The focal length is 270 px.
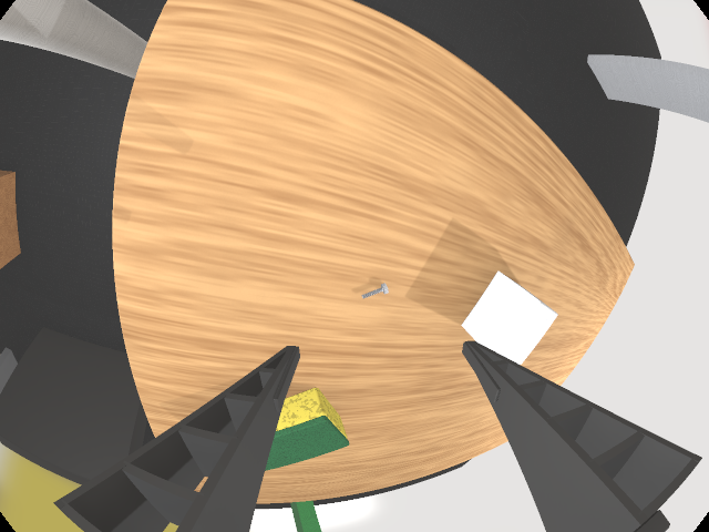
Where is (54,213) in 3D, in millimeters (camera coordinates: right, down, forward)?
(-1354, -238, 642)

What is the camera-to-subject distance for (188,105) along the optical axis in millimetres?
98

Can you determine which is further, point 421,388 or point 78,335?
point 78,335

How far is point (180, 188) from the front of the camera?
116 mm

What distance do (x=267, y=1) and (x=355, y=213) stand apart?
0.132 metres

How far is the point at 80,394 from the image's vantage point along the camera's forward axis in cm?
68.1

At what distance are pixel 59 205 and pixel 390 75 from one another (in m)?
1.437

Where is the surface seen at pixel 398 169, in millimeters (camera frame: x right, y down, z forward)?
(25, -56, 148)

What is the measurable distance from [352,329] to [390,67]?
17.4 centimetres

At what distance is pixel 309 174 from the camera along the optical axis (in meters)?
0.135

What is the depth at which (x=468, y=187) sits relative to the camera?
16.8cm

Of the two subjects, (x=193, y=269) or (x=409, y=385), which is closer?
(x=193, y=269)

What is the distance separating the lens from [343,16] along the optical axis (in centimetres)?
9.8

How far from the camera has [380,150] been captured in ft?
0.459

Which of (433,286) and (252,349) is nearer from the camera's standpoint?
(252,349)

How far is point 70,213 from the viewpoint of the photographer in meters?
0.683

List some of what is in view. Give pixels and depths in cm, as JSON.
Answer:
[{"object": "sponge", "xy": [306, 430], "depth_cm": 18.0}, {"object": "box", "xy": [509, 319], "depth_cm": 19.1}, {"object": "bolt", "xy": [377, 290], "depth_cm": 17.8}]

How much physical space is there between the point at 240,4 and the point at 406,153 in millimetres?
127
